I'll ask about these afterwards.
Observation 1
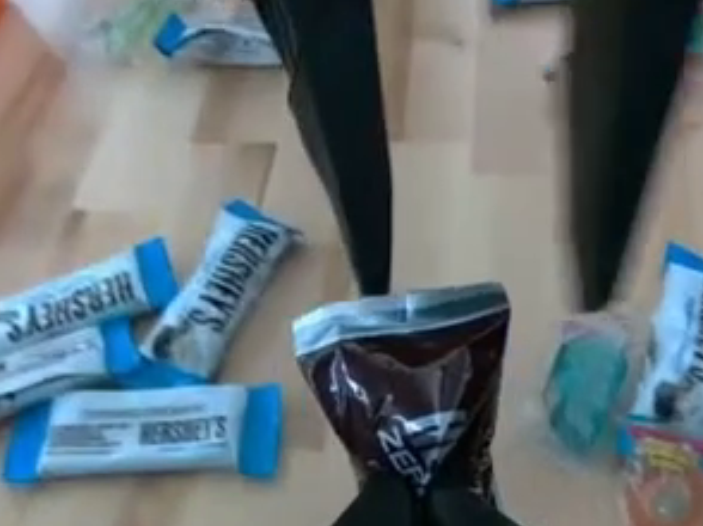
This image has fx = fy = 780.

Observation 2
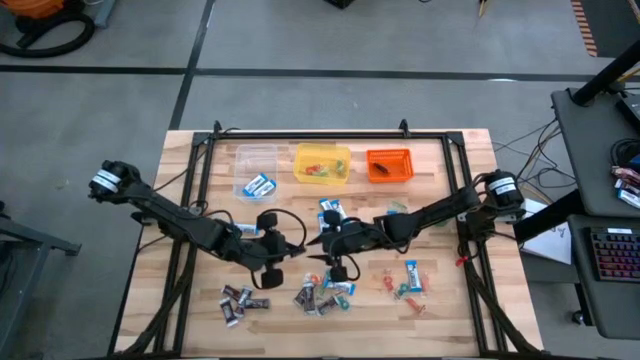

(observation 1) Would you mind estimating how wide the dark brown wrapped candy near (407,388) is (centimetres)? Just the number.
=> 2.7
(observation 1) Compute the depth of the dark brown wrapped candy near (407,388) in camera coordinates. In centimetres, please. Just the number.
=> 10.7
